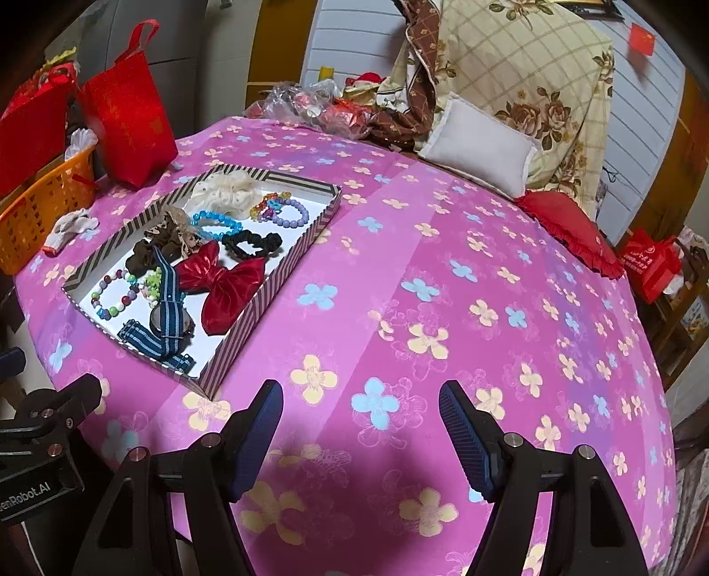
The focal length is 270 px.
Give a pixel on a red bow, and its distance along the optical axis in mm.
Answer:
(226, 284), 225 mm

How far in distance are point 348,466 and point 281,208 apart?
33.3 cm

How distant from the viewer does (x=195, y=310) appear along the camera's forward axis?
0.222m

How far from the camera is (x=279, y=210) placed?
1.153 feet

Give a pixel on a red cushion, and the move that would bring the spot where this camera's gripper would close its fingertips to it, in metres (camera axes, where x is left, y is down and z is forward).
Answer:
[572,233], offset (-0.604, -0.265, 0.433)

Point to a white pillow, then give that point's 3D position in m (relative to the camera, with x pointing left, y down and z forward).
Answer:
(479, 144), at (-0.440, -0.609, 0.766)

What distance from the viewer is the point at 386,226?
0.384 m

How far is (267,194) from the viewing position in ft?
1.187

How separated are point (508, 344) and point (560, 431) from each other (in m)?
0.121

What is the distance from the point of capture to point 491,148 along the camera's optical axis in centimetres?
76.1

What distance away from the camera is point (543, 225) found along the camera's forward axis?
0.598 m

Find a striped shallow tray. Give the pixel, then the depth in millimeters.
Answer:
(275, 279), 236 millimeters

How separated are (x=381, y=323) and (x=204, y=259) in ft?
0.605

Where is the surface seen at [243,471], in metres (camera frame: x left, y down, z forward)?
(0.032, 0.045, 0.064)

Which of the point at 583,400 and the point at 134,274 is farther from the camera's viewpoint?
the point at 583,400

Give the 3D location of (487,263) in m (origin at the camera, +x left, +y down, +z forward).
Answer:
(-0.203, -0.079, 0.382)

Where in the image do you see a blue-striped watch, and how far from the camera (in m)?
(171, 321), 0.184 m

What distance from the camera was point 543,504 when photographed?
159 millimetres

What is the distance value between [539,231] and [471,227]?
284mm

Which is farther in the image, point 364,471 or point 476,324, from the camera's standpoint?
point 476,324

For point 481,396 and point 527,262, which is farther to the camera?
point 527,262

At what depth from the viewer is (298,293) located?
26.5 centimetres
